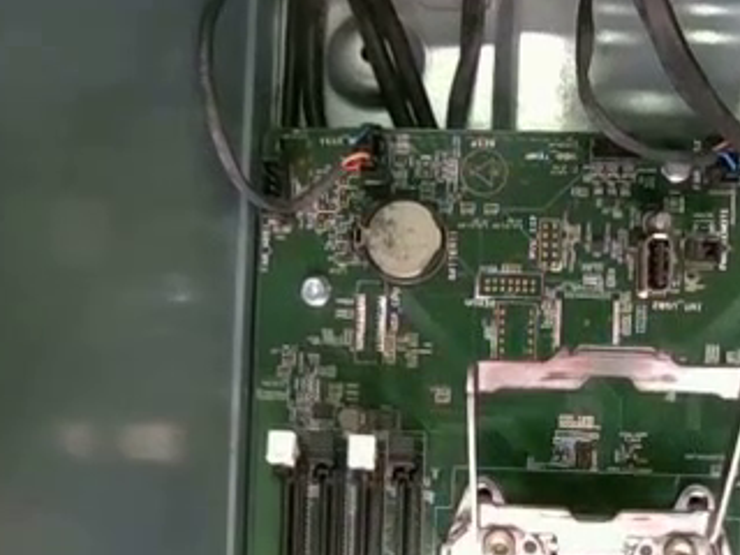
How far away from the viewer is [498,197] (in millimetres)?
242

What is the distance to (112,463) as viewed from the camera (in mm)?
176

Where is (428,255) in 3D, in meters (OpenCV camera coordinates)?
(0.016, -0.006, 0.238)

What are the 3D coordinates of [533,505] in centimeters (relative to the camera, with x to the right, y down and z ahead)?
(4.2, 5.9, 23.3)

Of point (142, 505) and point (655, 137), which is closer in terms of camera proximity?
point (142, 505)

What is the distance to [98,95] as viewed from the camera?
0.169 metres

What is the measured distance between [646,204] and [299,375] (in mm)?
102

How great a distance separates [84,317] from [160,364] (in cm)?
3.6

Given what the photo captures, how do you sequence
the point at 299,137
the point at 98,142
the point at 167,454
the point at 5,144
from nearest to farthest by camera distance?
1. the point at 5,144
2. the point at 98,142
3. the point at 167,454
4. the point at 299,137

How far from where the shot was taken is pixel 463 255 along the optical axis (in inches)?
9.54

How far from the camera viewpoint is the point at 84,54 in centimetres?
16.2

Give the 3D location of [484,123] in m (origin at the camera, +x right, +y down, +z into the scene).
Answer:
(0.033, -0.043, 0.259)

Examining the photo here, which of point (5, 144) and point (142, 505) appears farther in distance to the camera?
point (142, 505)

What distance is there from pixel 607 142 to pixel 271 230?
0.092 m

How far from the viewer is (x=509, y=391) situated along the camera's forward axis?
23.7 cm

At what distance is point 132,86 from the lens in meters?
0.183

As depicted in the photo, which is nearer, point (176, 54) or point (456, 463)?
point (176, 54)

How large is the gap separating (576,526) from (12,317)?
14.3 centimetres

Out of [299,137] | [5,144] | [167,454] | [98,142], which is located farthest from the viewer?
[299,137]

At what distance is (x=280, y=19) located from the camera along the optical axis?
26.9 centimetres

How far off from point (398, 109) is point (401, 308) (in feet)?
0.187

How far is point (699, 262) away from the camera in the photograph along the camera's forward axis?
0.228m

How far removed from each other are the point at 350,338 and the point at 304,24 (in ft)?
0.302
